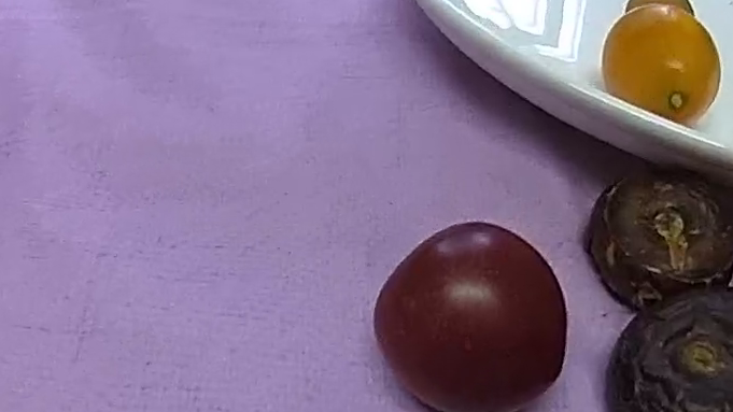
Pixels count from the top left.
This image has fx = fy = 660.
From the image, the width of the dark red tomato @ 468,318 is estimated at 40 mm.
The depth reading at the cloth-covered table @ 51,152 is 188 mm.
